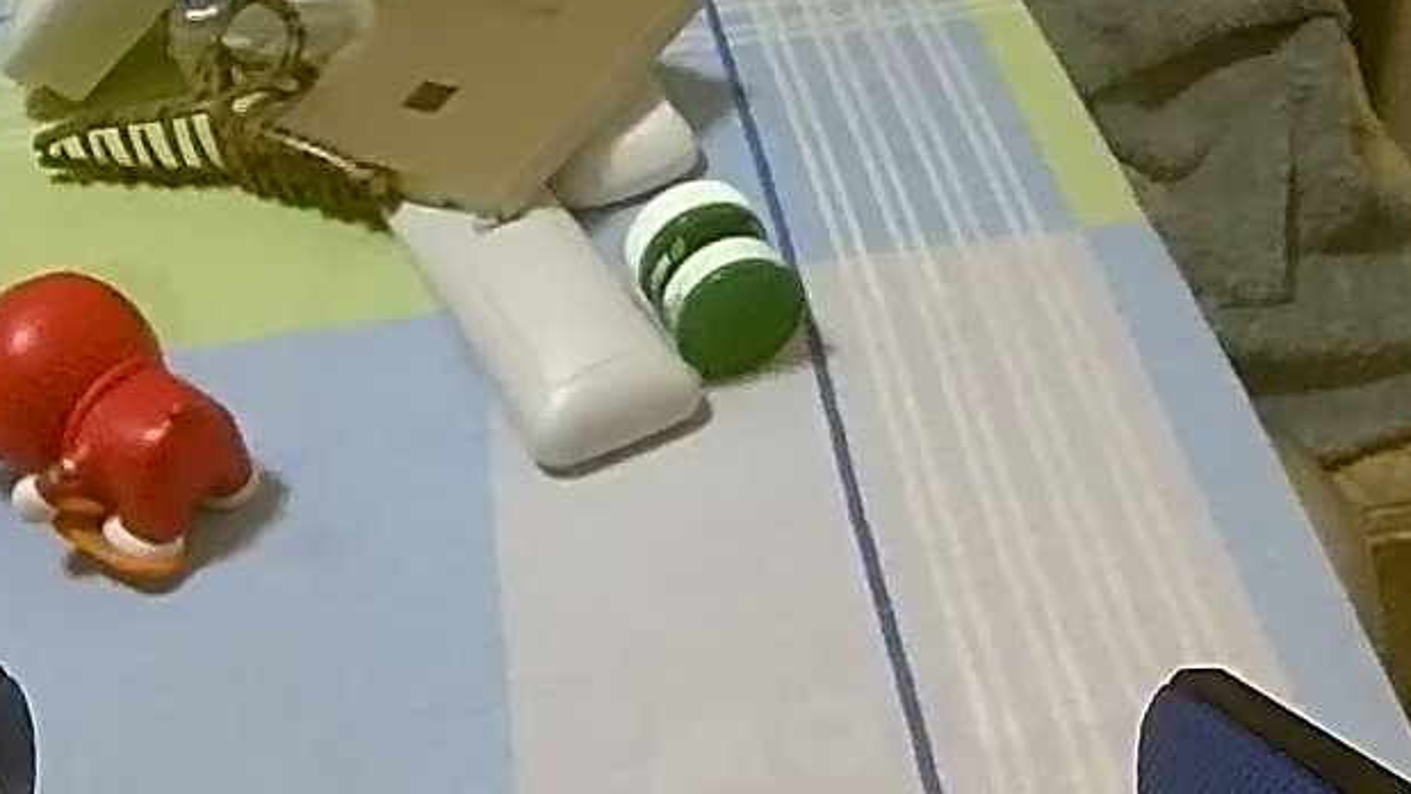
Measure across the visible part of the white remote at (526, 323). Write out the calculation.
Actual size ≈ 3.7 cm
Endpoints: (475, 355), (615, 269)
Size in pixels = √((615 − 475)² + (355 − 269)²) = 164 px
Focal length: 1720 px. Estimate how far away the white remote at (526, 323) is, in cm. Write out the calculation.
Depth = focal length × actual size ÷ size in pixels = 1720 × 3.7 ÷ 164 = 38.8 cm
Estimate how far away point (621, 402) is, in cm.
36.1
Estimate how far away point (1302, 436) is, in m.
0.74
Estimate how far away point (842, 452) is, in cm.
36.0
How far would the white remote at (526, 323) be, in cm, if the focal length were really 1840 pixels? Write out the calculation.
Depth = focal length × actual size ÷ size in pixels = 1840 × 3.7 ÷ 164 = 41.5 cm
